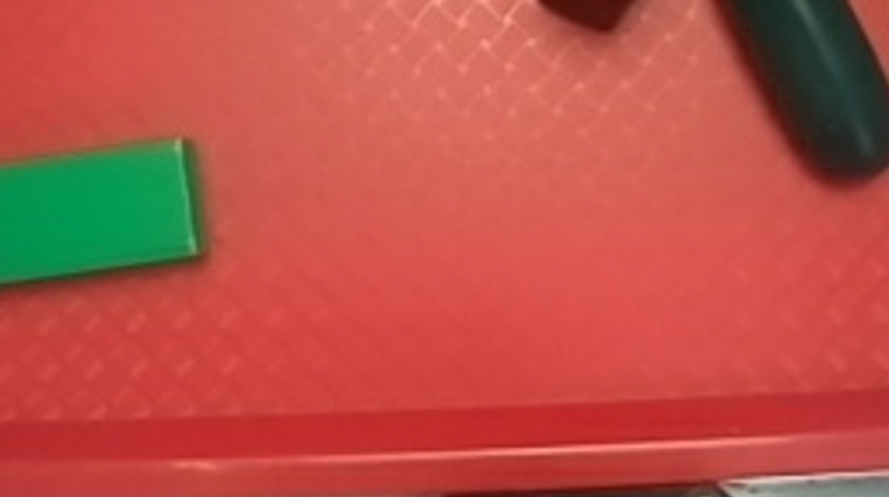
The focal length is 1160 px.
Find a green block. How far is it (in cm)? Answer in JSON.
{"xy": [50, 218], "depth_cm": 29.6}
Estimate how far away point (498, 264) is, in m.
0.306
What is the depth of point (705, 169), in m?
0.308
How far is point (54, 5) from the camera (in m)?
0.310
